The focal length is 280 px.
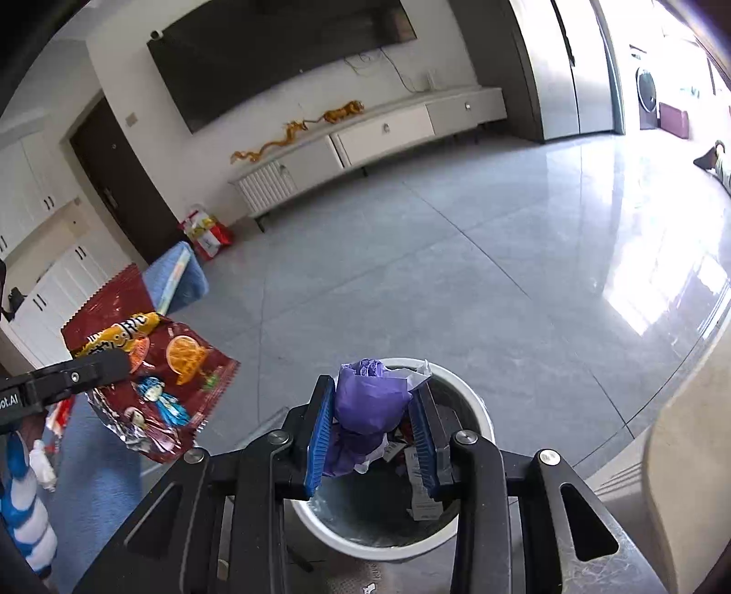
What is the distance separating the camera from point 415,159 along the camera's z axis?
5.224 ft

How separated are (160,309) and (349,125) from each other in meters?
1.481

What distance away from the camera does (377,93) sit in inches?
56.18

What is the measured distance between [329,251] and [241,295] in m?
0.449

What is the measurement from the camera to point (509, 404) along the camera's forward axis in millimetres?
501

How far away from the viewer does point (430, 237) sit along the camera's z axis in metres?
0.971

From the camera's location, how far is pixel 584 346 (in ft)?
1.663

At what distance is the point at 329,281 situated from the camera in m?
0.994

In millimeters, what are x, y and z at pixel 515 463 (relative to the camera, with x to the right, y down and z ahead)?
(43, 45, 67)

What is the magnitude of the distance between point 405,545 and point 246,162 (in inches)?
73.88

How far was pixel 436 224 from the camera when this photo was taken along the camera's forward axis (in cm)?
101.5

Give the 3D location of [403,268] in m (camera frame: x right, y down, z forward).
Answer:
(0.103, -0.140, 0.901)

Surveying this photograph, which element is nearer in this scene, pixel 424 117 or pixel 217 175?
pixel 424 117

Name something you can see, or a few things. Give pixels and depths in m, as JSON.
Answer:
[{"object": "crumpled purple plastic wad", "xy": [370, 395], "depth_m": 0.102}]

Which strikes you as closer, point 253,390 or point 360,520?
point 360,520

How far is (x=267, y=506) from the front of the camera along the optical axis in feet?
0.160

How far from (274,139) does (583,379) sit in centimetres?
191.7

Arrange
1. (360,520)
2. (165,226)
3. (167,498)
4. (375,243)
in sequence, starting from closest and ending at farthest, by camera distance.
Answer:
1. (167,498)
2. (360,520)
3. (375,243)
4. (165,226)
